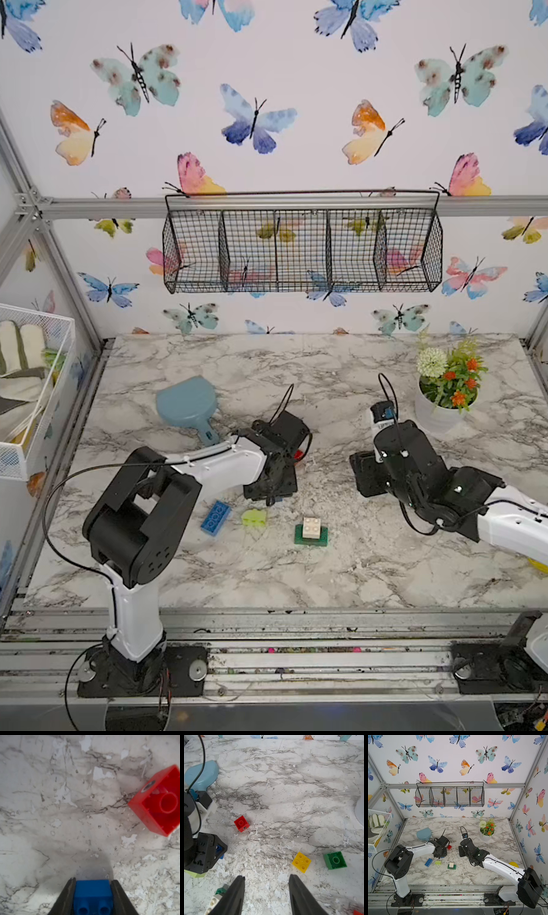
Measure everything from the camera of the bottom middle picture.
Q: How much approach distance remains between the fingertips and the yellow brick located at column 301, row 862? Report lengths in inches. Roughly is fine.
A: Something like 4 in.
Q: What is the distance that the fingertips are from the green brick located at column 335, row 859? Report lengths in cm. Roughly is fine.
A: About 20 cm straight-line.
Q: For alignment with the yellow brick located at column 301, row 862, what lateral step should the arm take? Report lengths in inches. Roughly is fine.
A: Estimate: 3 in to the right.
